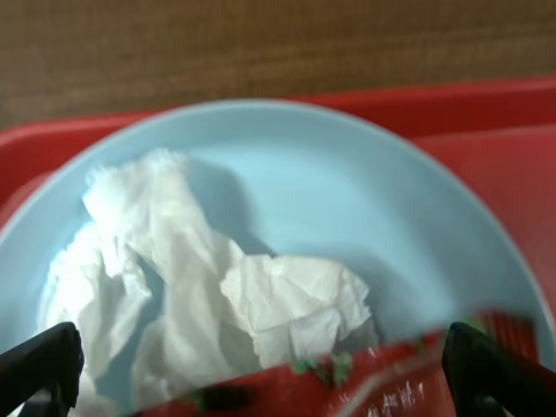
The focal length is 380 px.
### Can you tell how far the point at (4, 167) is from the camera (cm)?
The point at (4, 167) sits about 13.4 cm away.

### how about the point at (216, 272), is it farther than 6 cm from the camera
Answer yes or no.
Yes

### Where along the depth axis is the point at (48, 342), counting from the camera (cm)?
About 8.0 cm from the camera.

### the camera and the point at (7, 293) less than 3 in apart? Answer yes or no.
No

